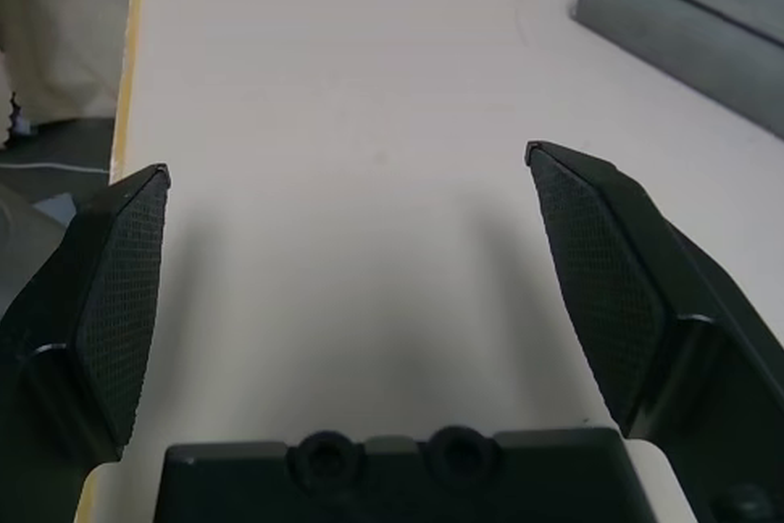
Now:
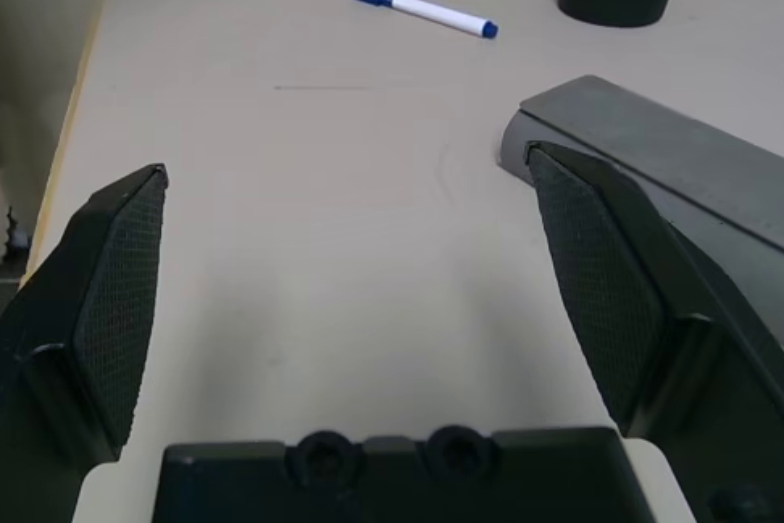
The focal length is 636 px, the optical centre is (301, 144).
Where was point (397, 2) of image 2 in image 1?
out of view
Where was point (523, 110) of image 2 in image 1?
out of view
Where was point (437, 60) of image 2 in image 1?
out of view
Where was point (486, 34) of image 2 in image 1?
out of view
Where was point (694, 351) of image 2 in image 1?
on the gripper
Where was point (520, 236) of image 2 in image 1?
[600, 73]
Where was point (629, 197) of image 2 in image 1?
on the gripper
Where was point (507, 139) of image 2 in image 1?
out of view
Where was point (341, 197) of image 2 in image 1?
[426, 32]
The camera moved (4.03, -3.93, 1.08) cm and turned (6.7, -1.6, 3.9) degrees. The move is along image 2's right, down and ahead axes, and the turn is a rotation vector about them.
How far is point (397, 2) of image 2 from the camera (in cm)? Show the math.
In image 1: out of view, so can't triangulate
Depth by eye ~ 40.2 cm
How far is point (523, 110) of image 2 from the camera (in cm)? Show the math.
In image 1: out of view, so can't triangulate
Depth by eye ~ 24.7 cm
